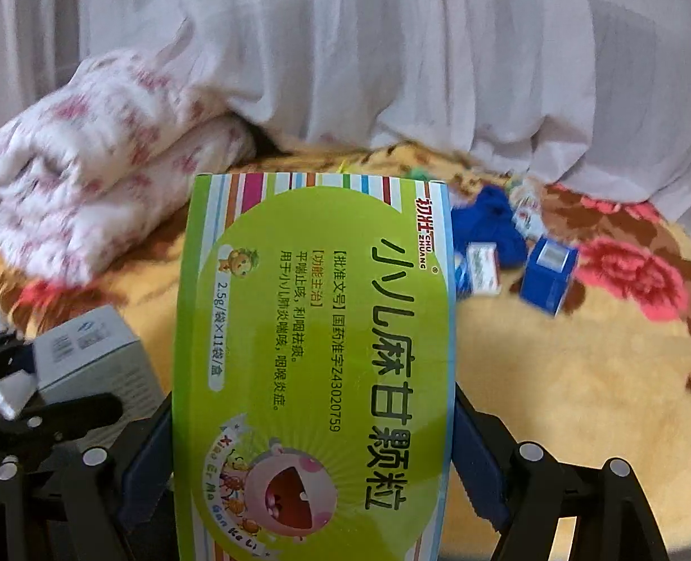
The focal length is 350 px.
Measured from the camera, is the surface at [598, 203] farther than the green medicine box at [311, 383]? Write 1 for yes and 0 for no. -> 1
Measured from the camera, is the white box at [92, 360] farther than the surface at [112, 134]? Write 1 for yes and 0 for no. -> 0
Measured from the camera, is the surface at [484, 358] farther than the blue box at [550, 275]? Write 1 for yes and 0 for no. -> 0
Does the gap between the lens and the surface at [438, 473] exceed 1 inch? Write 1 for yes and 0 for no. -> 1
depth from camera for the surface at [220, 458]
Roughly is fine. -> That's 8 centimetres.
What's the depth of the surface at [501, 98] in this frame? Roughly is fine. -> That's 51 centimetres.
